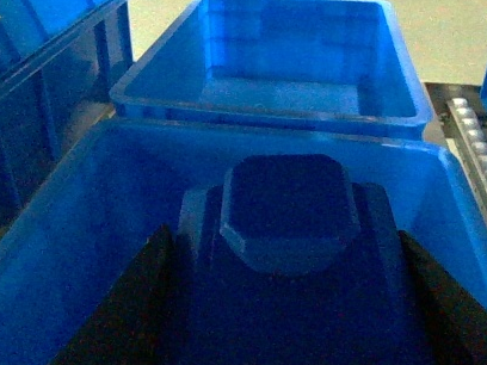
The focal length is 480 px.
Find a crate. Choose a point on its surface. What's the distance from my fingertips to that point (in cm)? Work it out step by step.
Where the fingertips would meet: pixel (285, 243), depth ≈ 10.0 cm
Crate: pixel (322, 65), depth ≈ 83.5 cm
Ahead = object depth - fingertip depth = 83.5 - 10.0 = 73.5 cm
Right of the fingertips ≈ 12.9 cm
Down from the fingertips ≈ -14.5 cm
Total distance = √(ahead² + right² + down²) = √(73.5² + 12.9² + (-14.5)²) = 76.0 cm
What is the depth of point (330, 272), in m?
0.078
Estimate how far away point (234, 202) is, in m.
0.080
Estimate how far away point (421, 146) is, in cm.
40.8
